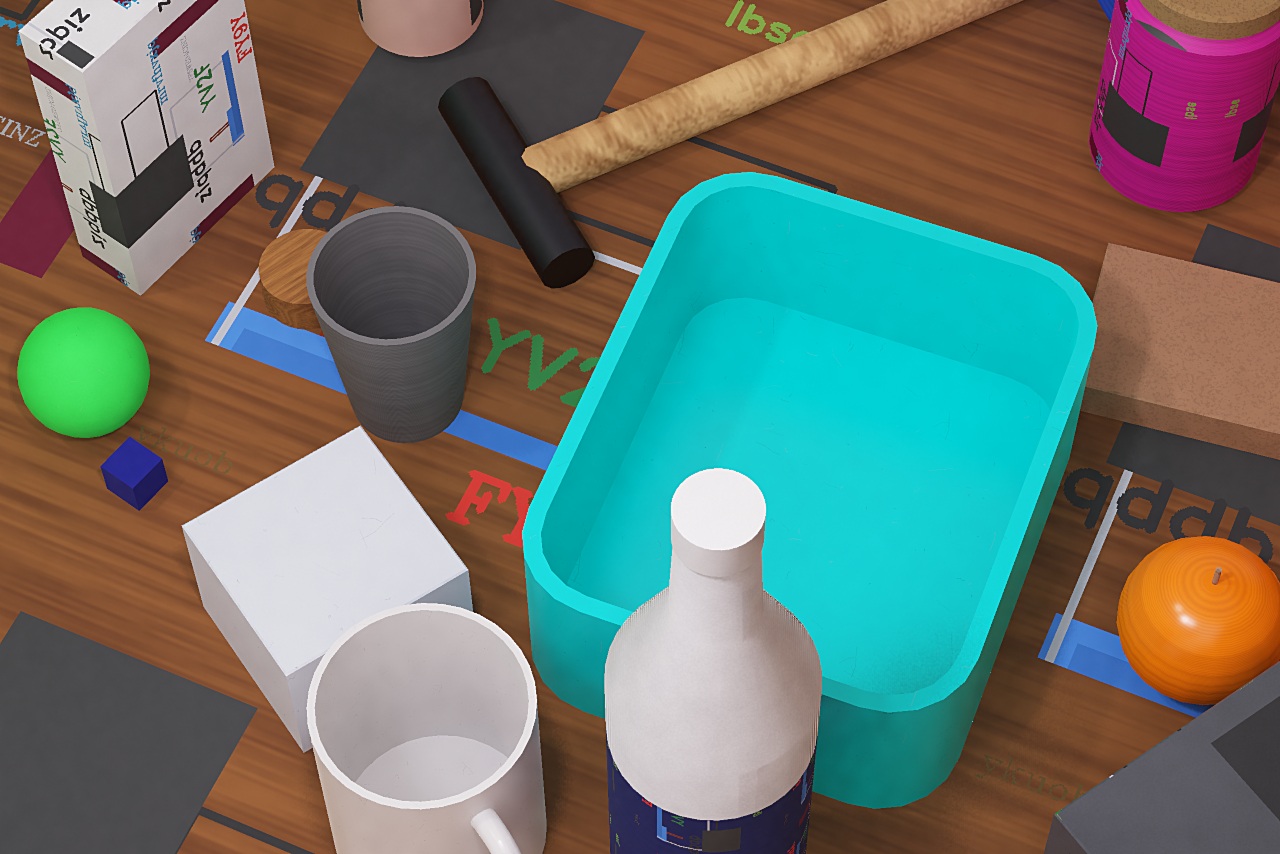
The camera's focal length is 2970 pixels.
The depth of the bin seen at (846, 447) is 4.3 feet.
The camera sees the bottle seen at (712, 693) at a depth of 3.3 feet.
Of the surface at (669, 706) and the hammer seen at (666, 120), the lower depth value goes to the surface at (669, 706).
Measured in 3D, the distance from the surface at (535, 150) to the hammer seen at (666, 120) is 0.2 feet.
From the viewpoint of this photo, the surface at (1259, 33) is 4.2 feet away.
